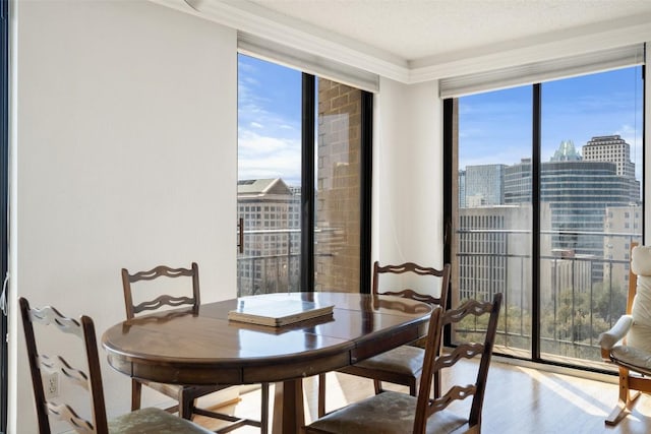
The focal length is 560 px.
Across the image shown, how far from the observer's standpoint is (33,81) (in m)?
2.57

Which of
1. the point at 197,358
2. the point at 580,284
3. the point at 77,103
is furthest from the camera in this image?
the point at 580,284

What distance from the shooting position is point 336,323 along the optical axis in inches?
82.7

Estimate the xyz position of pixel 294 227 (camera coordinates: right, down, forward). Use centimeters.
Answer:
(-22, 7, 403)

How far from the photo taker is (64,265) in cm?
271

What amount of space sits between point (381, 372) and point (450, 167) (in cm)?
255

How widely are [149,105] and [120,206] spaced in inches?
22.9

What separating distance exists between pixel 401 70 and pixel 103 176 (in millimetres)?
2674

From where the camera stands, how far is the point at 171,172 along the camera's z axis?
3.16 metres

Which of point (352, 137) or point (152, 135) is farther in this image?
point (352, 137)

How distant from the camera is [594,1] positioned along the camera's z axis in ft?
11.0

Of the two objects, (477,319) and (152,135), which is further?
(477,319)

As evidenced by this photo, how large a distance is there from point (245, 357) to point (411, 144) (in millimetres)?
3548

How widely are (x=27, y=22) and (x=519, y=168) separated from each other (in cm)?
341

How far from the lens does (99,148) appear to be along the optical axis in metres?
2.85

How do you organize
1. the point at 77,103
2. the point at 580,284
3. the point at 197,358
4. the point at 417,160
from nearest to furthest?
the point at 197,358 < the point at 77,103 < the point at 580,284 < the point at 417,160

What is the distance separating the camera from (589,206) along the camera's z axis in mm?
3979

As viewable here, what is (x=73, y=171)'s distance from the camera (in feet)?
8.99

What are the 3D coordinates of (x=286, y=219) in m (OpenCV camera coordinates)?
(-0.28, 0.01, 3.96)

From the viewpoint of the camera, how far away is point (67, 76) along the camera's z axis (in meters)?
2.71

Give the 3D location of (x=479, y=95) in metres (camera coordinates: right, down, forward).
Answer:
(1.25, -0.99, 4.54)

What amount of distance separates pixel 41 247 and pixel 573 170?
11.4 feet

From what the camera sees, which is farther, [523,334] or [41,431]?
[523,334]
